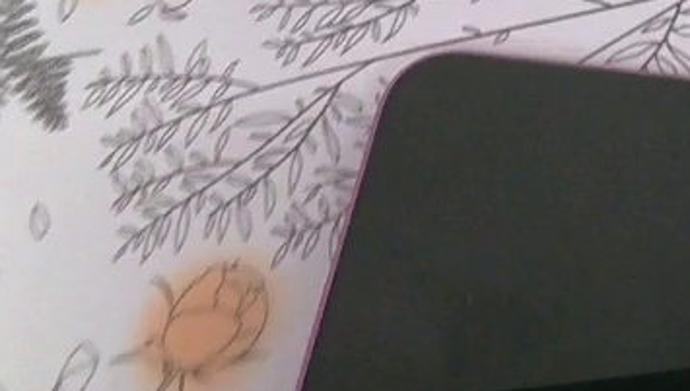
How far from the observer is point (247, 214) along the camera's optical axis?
143 mm

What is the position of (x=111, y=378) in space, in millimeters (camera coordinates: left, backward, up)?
(37, -137, -30)

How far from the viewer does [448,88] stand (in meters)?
0.134

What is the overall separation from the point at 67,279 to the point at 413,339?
0.064 metres

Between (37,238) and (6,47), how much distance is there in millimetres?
42

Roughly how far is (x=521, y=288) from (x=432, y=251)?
0.014 meters

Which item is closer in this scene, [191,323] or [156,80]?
[191,323]

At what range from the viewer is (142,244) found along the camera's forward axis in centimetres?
14.6

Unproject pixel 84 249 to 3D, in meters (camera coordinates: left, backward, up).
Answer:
(0.044, -0.149, -0.010)

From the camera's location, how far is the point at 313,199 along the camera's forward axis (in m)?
0.141

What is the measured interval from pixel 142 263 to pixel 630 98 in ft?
0.274

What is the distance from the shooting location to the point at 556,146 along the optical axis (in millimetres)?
125

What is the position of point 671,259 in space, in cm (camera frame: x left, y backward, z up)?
(-4.6, -11.3, -0.9)

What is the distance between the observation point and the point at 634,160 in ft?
0.396

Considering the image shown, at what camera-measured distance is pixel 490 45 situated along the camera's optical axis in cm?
14.4

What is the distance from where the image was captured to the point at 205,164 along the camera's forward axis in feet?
0.490

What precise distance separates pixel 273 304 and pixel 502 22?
0.062 metres

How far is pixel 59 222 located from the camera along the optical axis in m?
0.152

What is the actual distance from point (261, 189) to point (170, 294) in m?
0.023

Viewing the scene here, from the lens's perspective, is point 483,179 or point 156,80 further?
point 156,80
